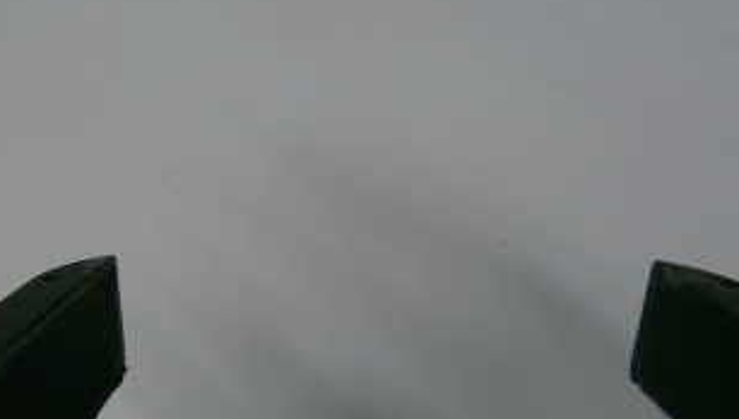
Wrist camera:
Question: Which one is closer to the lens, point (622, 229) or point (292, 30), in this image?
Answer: point (622, 229)

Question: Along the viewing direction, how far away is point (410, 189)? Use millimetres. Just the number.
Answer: 184

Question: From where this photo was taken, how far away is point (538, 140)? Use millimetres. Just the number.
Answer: 196

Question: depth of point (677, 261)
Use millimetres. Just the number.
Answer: 168

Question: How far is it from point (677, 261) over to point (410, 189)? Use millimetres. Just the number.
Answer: 85

